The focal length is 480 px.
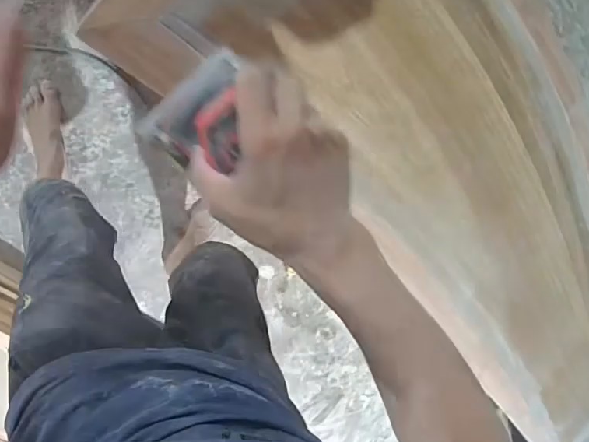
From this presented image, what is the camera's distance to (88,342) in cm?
46.9

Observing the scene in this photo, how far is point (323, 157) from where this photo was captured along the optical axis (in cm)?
32.6

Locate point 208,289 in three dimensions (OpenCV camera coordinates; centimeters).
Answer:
(-13.0, 10.4, 71.8)

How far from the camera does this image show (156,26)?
0.403 meters

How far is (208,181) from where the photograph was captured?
33.9 cm

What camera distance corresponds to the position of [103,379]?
1.362ft

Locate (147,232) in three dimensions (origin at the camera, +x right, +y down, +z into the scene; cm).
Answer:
(-37.7, 2.5, 119.4)

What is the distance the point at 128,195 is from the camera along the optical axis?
3.771 feet

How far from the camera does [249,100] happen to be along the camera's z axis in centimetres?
32.4

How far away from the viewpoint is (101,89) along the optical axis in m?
1.018

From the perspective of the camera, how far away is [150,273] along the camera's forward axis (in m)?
1.243

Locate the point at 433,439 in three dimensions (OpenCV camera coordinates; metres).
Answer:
(0.107, 0.148, 0.310)
